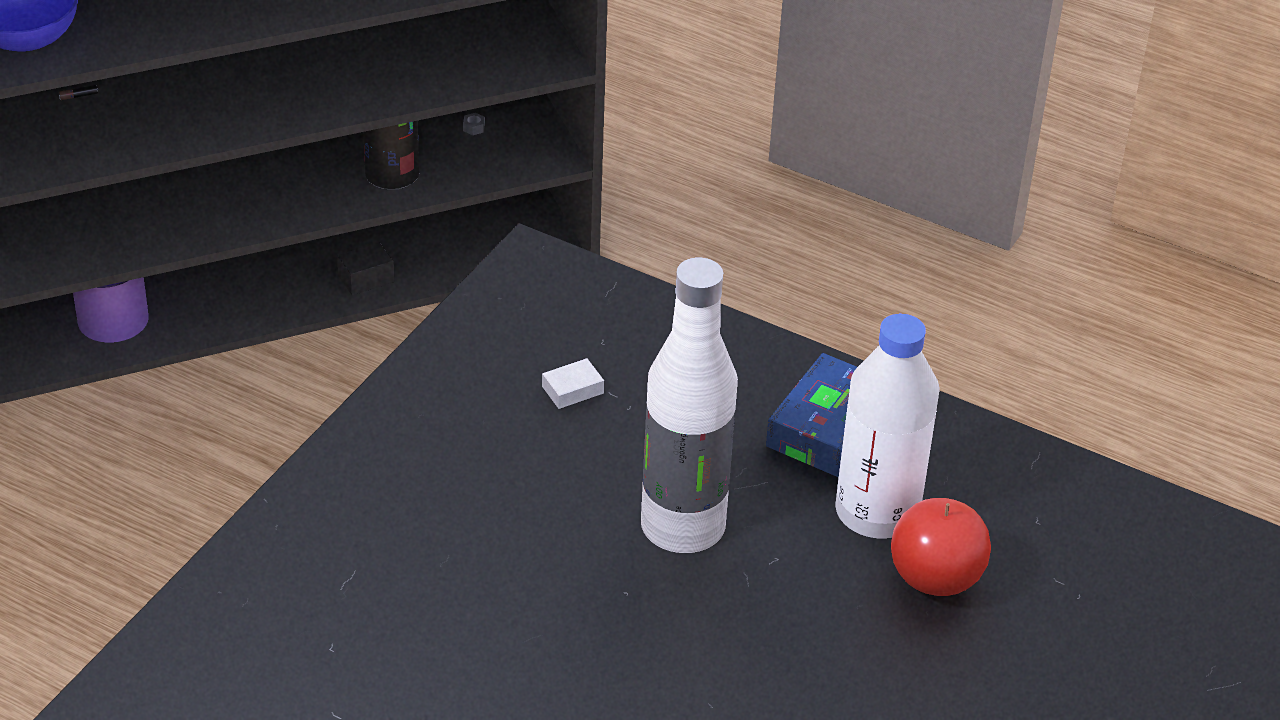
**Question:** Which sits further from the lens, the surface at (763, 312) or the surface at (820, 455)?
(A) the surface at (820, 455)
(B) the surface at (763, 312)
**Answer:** (B)

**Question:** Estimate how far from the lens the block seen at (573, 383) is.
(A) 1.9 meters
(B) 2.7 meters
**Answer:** (A)

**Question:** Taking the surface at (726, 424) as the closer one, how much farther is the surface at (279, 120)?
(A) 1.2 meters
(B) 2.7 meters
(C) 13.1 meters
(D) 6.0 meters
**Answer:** (A)

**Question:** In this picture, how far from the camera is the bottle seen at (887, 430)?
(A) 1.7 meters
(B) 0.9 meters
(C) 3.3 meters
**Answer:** (A)

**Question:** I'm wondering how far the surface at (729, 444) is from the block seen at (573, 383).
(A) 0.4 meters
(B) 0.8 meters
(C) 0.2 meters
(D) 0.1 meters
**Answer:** (C)

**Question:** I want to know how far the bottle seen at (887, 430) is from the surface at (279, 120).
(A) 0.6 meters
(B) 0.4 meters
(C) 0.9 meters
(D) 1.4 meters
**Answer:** (D)

